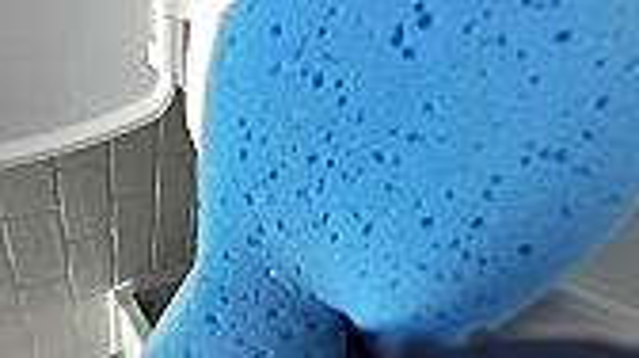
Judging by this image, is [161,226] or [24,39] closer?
[24,39]

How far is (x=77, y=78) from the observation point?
0.803 feet

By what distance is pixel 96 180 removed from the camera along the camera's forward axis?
58.2 cm

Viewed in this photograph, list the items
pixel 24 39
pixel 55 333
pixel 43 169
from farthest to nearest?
pixel 55 333 > pixel 43 169 > pixel 24 39

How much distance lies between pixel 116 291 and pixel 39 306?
132 millimetres

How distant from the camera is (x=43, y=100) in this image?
240mm

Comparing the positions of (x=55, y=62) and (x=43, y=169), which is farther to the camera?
(x=43, y=169)

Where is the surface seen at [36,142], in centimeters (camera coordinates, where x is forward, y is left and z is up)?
(24.5, 20.4, 2.9)

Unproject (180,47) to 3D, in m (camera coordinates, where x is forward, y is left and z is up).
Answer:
(0.246, 0.097, 0.100)

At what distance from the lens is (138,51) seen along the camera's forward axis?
0.254m

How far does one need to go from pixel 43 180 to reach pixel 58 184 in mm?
22

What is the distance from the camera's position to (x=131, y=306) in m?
0.707

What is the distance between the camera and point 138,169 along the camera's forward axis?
623 millimetres

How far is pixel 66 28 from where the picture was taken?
22.9cm

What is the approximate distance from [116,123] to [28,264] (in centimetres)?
50.7

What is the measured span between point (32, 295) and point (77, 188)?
241mm

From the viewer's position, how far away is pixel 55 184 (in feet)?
1.768

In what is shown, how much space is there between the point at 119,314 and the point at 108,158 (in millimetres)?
363

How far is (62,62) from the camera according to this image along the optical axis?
9.29 inches

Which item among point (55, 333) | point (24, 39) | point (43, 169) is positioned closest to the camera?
point (24, 39)

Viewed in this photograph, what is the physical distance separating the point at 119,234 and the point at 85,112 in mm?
496

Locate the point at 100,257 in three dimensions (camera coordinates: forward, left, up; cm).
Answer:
(67.3, 42.7, -15.3)

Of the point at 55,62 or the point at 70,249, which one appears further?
the point at 70,249
